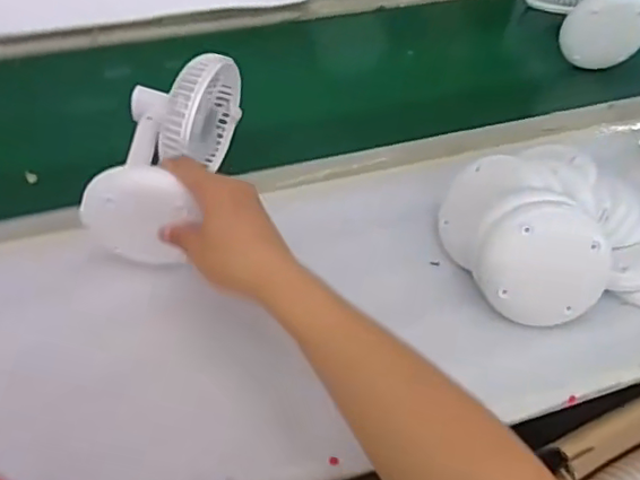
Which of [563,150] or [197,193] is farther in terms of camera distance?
[563,150]

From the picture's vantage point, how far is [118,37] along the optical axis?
0.833 m

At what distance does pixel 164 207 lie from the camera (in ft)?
1.724

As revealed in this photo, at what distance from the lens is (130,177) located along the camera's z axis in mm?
514

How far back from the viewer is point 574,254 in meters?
0.558

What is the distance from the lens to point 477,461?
0.376m

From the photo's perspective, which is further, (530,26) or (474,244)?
(530,26)

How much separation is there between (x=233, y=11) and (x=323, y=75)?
152 mm

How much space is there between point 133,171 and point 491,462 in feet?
1.110

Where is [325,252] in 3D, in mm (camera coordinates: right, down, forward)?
(5, 13, 645)

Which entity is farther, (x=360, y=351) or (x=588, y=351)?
(x=588, y=351)

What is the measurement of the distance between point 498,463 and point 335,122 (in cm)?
58.3

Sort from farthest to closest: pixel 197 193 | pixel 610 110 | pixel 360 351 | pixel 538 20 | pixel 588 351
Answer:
pixel 538 20
pixel 610 110
pixel 588 351
pixel 197 193
pixel 360 351

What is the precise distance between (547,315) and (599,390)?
0.242ft

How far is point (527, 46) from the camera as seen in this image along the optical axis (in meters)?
1.052

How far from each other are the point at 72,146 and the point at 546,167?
0.549m

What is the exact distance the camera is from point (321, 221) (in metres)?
0.659

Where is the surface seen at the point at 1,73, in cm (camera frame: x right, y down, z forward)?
(-38.7, -20.2, 79.3)

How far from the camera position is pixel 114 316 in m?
0.561

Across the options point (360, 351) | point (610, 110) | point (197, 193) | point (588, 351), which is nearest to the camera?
point (360, 351)

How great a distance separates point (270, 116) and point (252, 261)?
39.9 centimetres

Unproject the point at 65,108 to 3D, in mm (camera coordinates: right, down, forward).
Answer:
(-310, -159, 792)

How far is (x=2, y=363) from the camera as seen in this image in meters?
0.522
